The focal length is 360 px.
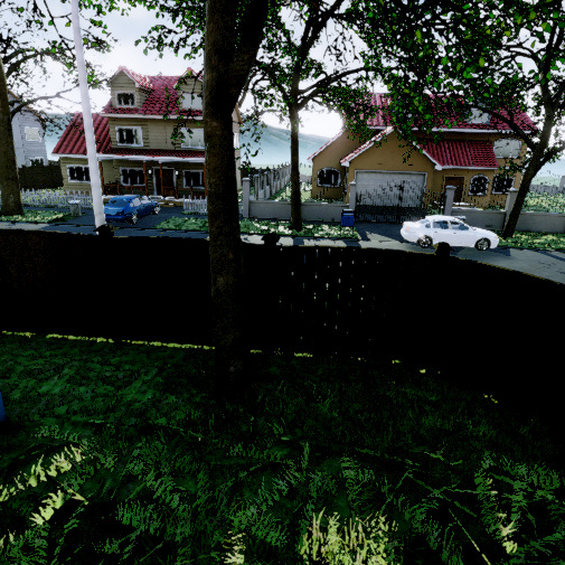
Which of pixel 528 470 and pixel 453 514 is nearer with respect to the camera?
pixel 453 514

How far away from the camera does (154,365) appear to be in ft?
24.3

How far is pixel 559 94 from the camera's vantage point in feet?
55.8

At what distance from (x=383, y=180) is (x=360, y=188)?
1.69 meters

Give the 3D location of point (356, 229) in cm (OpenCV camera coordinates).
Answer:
(433, -315, 2047)

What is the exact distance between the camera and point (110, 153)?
83.4ft

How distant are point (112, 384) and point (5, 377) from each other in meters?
2.03

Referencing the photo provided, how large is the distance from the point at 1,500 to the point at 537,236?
23.6 metres

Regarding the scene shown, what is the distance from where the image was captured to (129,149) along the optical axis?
87.3ft

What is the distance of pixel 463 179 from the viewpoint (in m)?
28.2

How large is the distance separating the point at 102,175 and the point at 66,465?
25.6 meters

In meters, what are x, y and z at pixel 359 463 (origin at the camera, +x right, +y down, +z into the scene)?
(1.09, 2.49, 5.16)

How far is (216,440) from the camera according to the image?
5.37m

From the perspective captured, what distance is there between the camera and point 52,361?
746 centimetres

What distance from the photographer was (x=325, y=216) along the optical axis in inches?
887

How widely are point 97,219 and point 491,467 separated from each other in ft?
37.0

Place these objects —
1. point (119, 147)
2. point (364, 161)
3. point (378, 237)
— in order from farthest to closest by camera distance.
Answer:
point (119, 147) > point (364, 161) > point (378, 237)

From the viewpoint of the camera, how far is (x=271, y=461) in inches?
201

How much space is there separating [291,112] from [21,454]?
16.6m

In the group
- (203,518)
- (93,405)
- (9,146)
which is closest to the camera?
(203,518)

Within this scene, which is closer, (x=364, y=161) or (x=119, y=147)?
(x=364, y=161)

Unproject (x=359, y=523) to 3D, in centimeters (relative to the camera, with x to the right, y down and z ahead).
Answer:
(89, 270, 425)

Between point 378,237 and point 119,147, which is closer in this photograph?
point 378,237
